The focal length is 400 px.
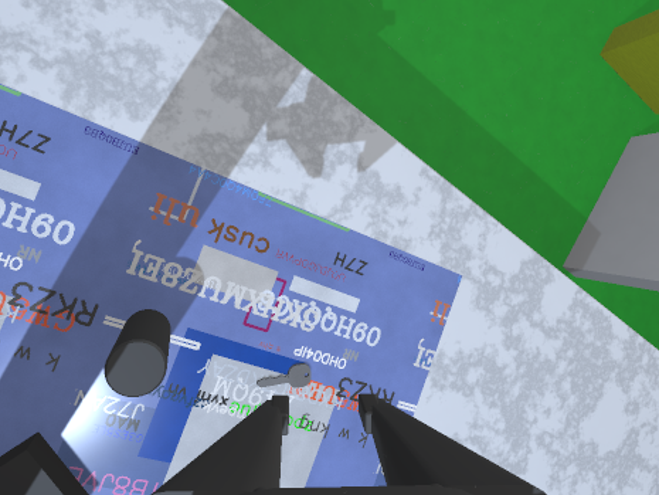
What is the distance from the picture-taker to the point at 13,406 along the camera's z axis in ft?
0.885

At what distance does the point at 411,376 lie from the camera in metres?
0.382

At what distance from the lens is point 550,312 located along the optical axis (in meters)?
0.434

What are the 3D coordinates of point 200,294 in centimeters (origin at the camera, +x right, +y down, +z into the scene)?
(-10.2, 3.6, 30.8)

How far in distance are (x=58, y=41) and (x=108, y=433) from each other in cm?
28.4

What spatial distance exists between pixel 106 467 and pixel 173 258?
162 mm

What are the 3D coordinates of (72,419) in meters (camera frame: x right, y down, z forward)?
(-0.187, 0.124, 0.284)

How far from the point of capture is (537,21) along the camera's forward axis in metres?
1.266

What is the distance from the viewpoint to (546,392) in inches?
17.36

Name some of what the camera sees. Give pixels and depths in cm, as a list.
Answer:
- cylinder (139, 355): 22.6 cm
- key (291, 377): 33.7 cm

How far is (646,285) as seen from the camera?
1.182m

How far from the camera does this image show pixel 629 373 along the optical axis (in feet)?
1.579

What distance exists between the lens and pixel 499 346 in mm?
415
